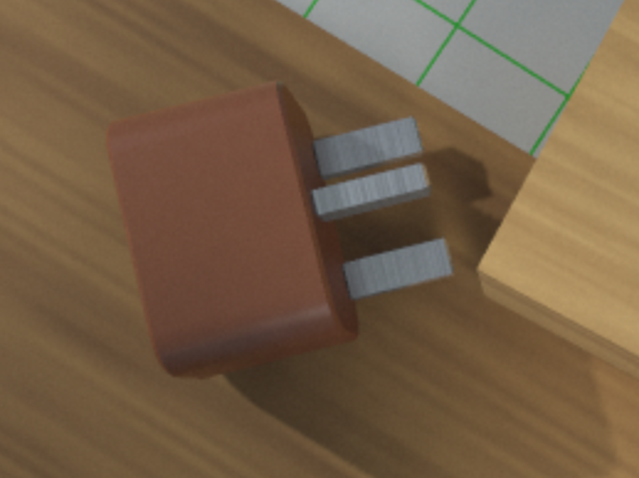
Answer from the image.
Given point x=598, y=198 and point x=479, y=368, return the one closer to the camera.

point x=598, y=198

In three-dimensional space, how far apart are the plug at x=257, y=227 and point x=467, y=112?

0.053 m

Distance from point x=361, y=255 to point x=420, y=8?

0.047 m

How much distance separates the camera from the plug at x=257, y=227?

0.199 m

Camera distance of point x=420, y=8?

0.236 m

